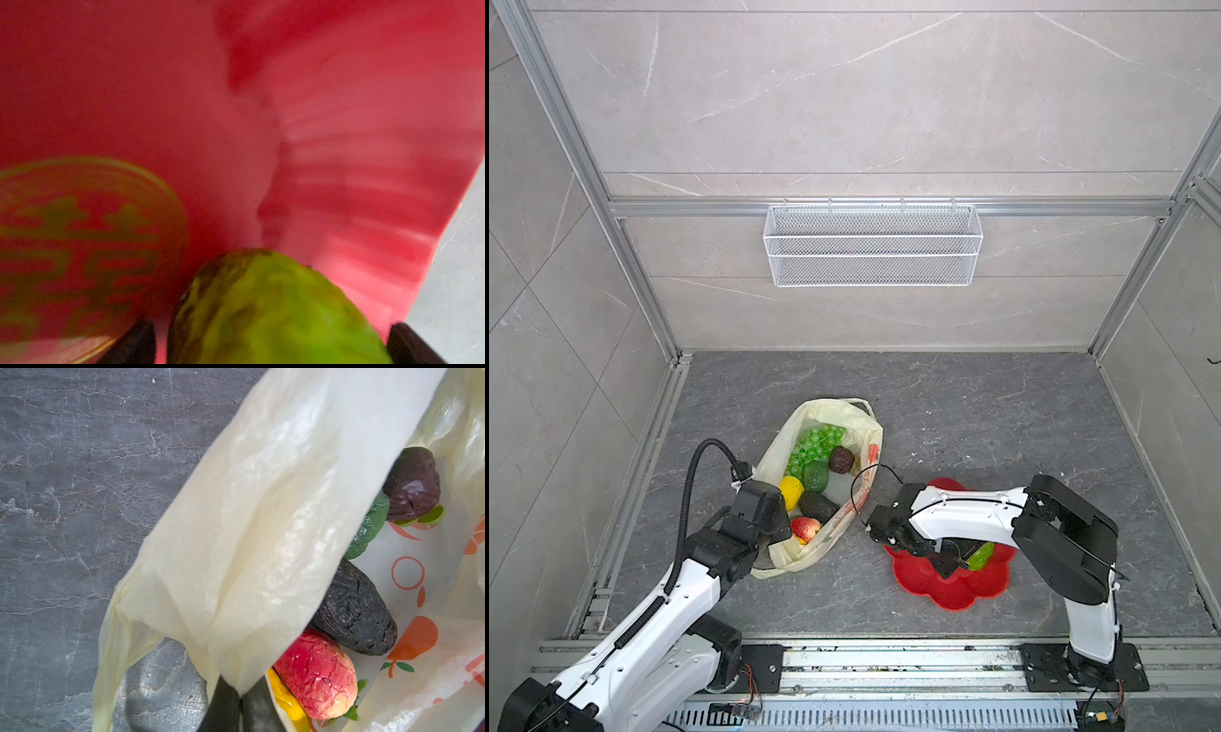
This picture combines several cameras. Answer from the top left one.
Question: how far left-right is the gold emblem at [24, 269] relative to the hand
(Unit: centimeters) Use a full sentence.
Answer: The side offset from the fingertips to the gold emblem at [24, 269] works out to 5.4 cm to the left.

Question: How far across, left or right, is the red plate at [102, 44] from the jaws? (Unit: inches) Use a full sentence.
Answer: The side offset from the fingertips to the red plate at [102, 44] works out to 1.3 in to the left.

